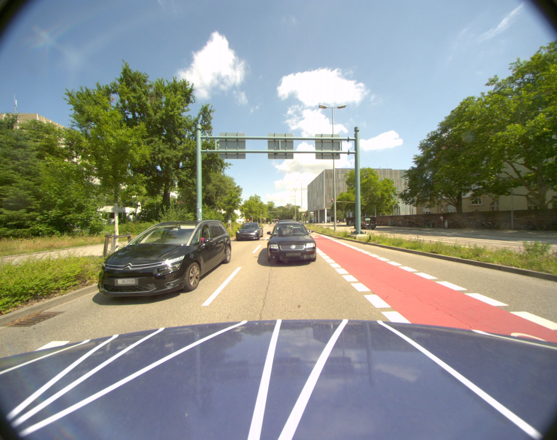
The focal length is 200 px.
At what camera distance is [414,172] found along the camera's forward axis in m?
28.3

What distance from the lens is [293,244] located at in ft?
20.5

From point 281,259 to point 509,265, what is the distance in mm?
6307

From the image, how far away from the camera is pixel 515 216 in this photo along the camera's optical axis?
869 inches

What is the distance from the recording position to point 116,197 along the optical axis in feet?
20.2

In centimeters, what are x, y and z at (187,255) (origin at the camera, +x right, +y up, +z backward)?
(-216, -77, -458)

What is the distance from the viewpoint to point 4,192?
1181 centimetres

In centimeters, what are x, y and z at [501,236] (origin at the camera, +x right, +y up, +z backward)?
(2036, -126, -1794)

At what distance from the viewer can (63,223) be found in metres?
12.9

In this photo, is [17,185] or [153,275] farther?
[17,185]

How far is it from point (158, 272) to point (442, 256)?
8961mm

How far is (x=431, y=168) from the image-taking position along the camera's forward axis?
87.1 ft

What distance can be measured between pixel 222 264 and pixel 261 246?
5783mm

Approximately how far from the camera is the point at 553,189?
22.5 meters

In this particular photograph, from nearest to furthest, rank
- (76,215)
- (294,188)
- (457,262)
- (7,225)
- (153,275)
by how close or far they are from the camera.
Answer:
1. (153,275)
2. (457,262)
3. (7,225)
4. (76,215)
5. (294,188)

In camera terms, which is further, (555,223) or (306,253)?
(555,223)

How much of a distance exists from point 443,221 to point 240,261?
3423 cm

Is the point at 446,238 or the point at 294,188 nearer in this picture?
the point at 446,238

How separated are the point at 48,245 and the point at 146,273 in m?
11.6

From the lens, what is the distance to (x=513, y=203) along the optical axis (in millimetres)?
28337

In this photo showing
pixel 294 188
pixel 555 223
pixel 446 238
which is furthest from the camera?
pixel 294 188

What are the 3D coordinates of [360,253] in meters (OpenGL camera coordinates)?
(3.66, -1.43, -8.82)

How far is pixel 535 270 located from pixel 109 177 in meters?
11.8
